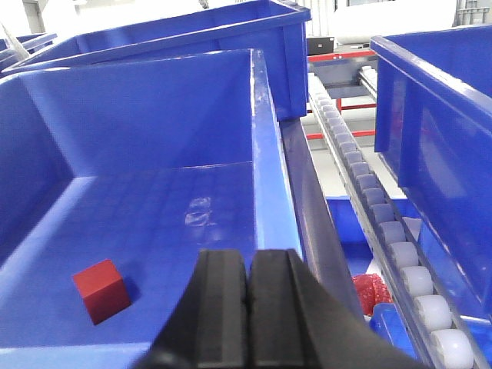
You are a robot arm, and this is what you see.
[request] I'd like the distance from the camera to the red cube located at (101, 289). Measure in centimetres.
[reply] 33.4
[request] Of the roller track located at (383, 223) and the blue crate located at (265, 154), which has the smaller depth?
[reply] blue crate
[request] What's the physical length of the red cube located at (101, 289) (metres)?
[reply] 0.048
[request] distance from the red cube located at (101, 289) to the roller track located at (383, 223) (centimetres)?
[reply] 29.9
